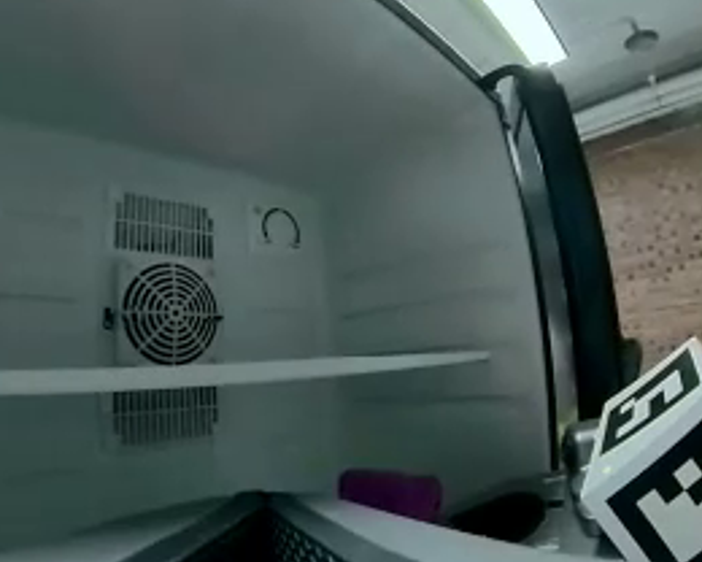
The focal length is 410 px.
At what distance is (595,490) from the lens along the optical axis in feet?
0.43

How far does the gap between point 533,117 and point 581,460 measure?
0.840ft

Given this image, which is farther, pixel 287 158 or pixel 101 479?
pixel 287 158

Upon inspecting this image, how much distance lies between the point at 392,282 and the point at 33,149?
31.3 cm

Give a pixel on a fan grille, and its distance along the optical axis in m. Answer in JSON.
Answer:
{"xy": [166, 320], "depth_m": 0.279}

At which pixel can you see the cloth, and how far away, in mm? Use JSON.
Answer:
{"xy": [390, 493], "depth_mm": 208}

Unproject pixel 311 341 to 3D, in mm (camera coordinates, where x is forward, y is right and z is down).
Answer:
(397, -38, 60)

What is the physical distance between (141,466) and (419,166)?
0.34m

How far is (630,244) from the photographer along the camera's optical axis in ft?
9.46

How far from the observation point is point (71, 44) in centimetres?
18.2

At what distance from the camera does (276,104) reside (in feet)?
0.94

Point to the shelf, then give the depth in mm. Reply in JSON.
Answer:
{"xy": [163, 379], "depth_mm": 121}

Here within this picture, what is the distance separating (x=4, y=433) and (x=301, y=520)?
0.23 m

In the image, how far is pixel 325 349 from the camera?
406 mm

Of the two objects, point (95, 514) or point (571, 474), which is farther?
point (95, 514)

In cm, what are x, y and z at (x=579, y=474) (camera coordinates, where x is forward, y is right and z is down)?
(18.1, 11.4, 9.1)

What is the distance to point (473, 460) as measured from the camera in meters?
0.30

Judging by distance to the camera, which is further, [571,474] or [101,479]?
[101,479]

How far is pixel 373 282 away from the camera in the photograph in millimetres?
387

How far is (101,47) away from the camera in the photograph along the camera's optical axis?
0.19 metres
